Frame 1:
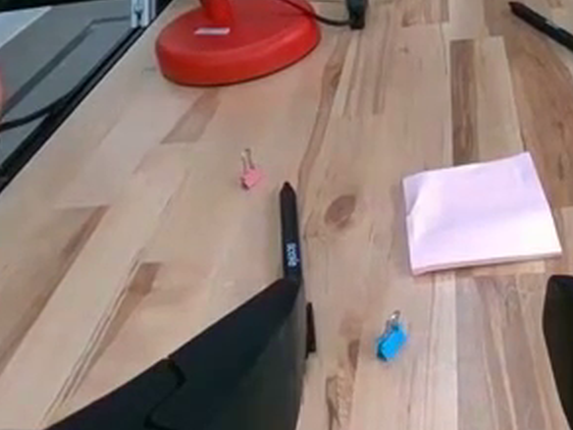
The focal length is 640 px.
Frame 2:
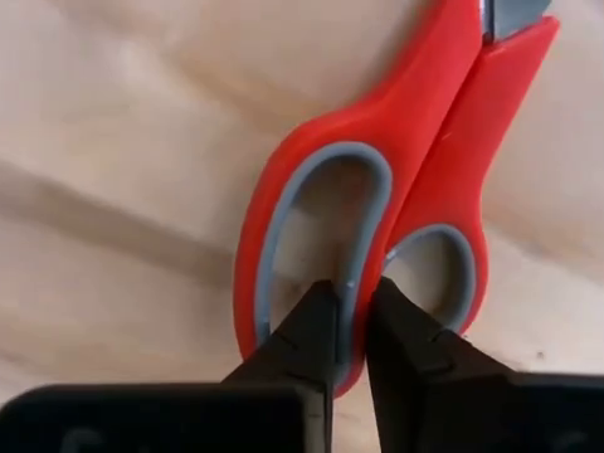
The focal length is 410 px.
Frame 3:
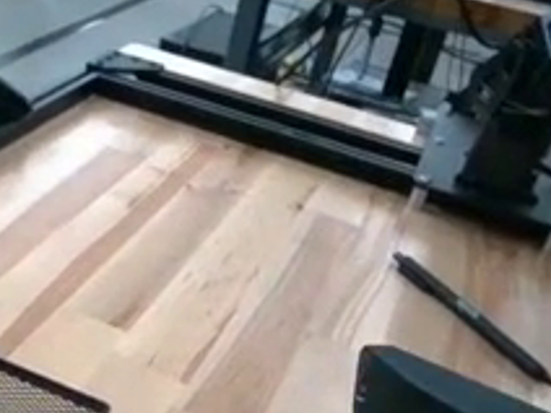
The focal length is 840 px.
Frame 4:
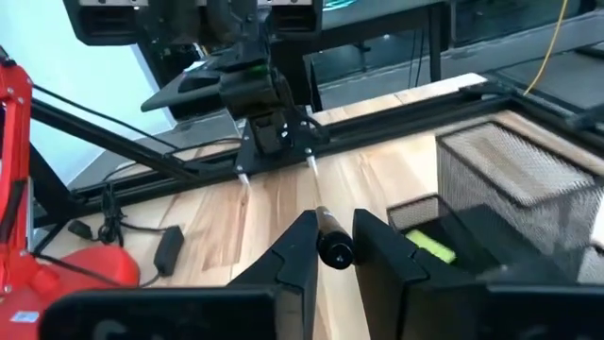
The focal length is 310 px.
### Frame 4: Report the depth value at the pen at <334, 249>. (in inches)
Approximately 3.3 in.

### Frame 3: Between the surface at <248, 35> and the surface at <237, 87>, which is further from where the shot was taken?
Looks like the surface at <248, 35>.

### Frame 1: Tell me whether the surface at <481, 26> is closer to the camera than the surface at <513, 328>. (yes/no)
No.

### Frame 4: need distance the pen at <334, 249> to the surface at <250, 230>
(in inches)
11.8 in or so.

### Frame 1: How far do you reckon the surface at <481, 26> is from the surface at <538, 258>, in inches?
About 11.5 in apart.

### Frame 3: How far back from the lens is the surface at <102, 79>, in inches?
About 32.4 in.

